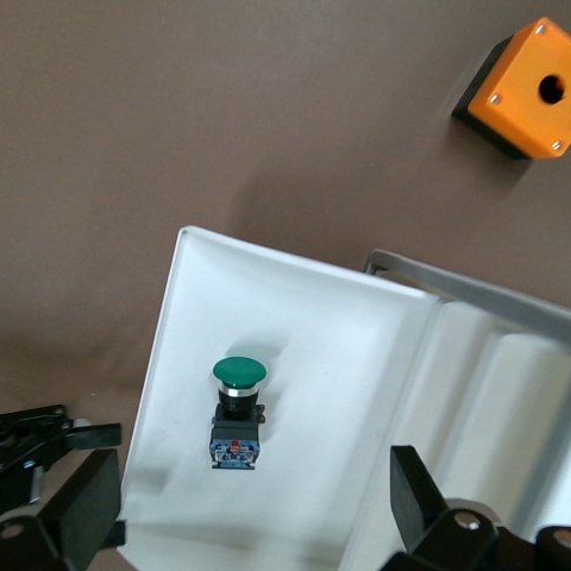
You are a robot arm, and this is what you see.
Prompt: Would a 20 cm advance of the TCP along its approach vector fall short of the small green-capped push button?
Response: no

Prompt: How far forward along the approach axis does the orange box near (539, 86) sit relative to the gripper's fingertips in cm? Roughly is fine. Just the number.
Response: 21

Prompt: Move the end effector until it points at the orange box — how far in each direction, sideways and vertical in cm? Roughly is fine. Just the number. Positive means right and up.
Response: 21, 19

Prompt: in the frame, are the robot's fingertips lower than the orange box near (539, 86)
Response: yes

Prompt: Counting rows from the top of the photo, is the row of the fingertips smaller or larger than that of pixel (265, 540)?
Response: smaller

